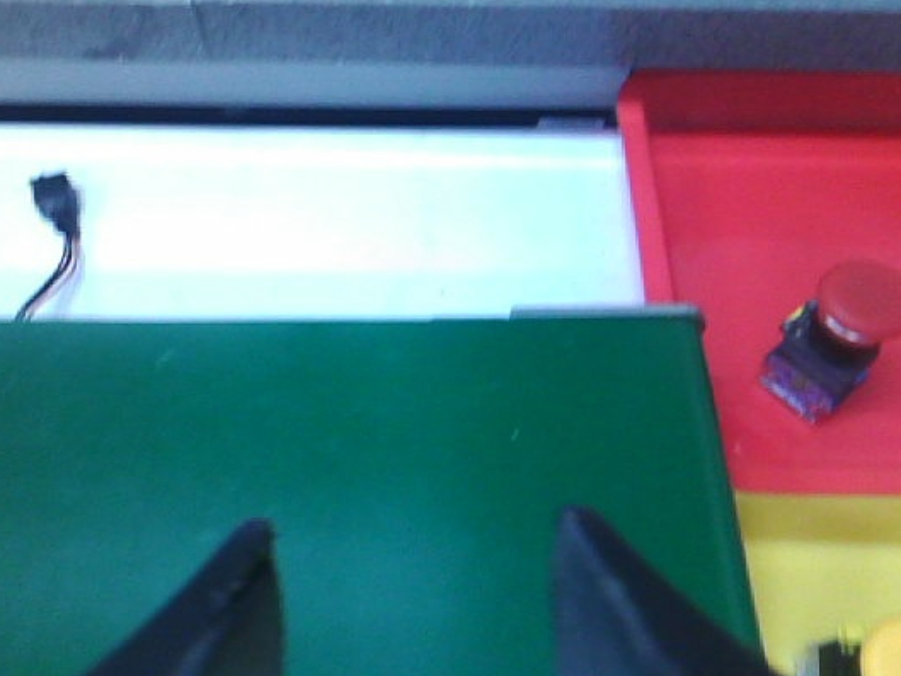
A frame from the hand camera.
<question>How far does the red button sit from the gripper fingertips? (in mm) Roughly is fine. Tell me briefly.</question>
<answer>The red button sits 283 millimeters from the gripper's fingertips.</answer>
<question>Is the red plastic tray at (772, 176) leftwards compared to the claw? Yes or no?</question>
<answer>no</answer>
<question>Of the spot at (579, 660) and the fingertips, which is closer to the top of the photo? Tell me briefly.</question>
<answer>The fingertips are closer to the top edge than the spot at (579, 660).</answer>
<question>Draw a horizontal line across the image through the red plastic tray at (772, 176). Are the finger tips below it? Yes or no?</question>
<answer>Yes.</answer>
